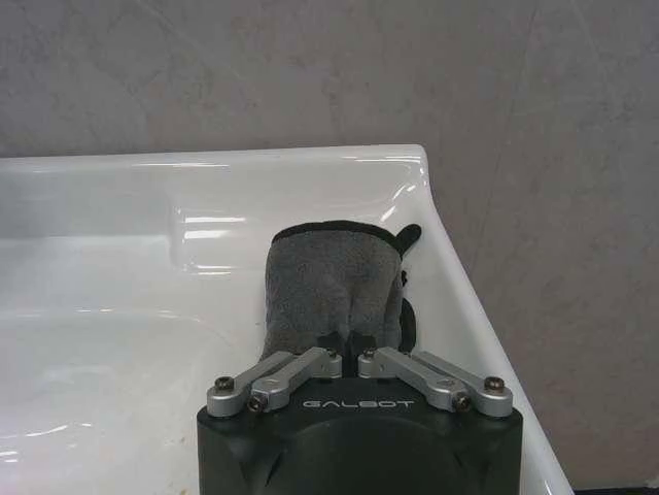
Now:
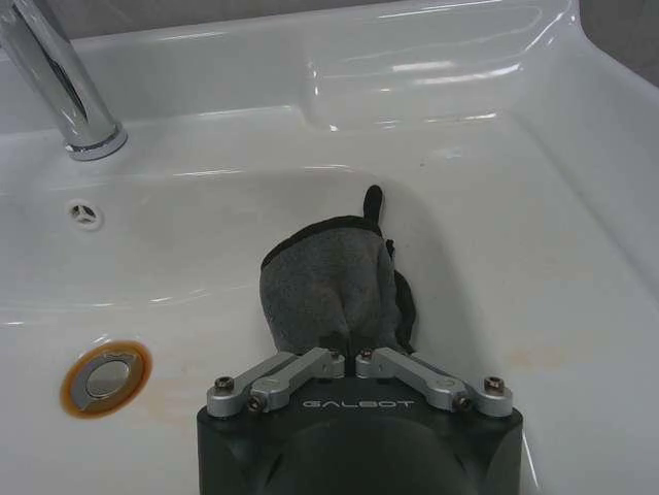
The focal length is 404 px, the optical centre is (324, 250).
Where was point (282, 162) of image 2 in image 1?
[129, 305]
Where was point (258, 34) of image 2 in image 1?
[128, 173]
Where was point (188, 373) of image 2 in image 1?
out of view
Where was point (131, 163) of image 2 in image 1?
out of view
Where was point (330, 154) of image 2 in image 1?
[179, 299]
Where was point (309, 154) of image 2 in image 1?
[159, 297]
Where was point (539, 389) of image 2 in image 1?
out of view
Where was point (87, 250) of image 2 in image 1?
out of view
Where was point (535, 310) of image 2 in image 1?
out of view
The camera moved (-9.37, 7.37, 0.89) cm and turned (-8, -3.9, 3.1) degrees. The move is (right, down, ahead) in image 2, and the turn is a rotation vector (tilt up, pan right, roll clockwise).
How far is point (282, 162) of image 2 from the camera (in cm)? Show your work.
Match in image 1: (129, 305)
Lens distortion: small
With the camera's turn undone = (129, 305) rotated by (8, 3.9, -3.1) degrees = (165, 257)
Shift in x = 165 − 282 = -117 px
Pixels from centre = 165 − 324 = -159 px
Depth = (focal length × move right − pixels from centre × move ahead) / shift = (404 × (-9.37) − (-159) × 0.89) / (-117) = (-3785.48 − (-141.51)) / (-117) = -3643.97 / (-117) = 31.1 cm
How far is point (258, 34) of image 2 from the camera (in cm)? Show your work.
Match in image 1: (128, 173)
Lens distortion: small
With the camera's turn undone = (128, 173) rotated by (8, 3.9, -3.1) degrees = (149, 126)
Shift in x = 149 − 258 = -109 px
Pixels from centre = 149 − 324 = -175 px
Depth = (focal length × move right − pixels from centre × move ahead) / shift = (404 × (-9.37) − (-175) × 0.89) / (-109) = (-3785.48 − (-155.75)) / (-109) = -3629.73 / (-109) = 33.3 cm
